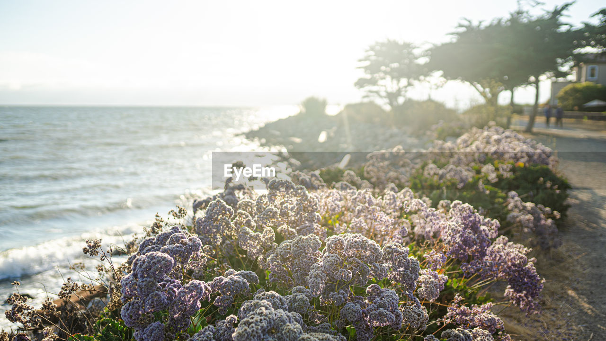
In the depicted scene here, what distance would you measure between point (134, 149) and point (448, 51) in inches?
944

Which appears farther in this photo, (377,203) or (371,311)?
(377,203)

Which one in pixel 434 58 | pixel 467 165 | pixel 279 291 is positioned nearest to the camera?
pixel 279 291

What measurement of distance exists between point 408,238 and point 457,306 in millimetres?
1347

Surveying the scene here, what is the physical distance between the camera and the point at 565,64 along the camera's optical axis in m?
20.3

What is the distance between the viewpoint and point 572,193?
8531 mm

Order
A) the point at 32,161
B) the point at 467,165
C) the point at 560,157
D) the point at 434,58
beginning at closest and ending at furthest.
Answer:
the point at 467,165
the point at 560,157
the point at 32,161
the point at 434,58

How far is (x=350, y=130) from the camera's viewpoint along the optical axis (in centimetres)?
2292

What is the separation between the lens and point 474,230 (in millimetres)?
3656

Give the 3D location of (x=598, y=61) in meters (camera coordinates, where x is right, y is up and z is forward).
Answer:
(35.79, 13.15, 40.12)

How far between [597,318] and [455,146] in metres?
6.41

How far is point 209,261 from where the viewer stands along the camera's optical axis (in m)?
3.38

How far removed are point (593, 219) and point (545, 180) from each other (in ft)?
3.74

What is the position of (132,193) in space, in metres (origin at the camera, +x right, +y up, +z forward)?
(-6.40, -0.86, 12.44)

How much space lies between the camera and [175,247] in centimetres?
225

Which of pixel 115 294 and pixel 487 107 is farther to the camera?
pixel 487 107

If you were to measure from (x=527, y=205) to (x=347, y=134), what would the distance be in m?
16.8

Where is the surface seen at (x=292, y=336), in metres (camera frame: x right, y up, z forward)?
(-0.05, -0.85, 1.70)

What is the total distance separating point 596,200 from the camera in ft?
26.0

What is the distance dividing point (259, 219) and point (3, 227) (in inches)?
379

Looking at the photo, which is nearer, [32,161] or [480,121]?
[480,121]

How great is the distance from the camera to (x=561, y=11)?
20234 millimetres

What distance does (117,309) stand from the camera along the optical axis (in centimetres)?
321
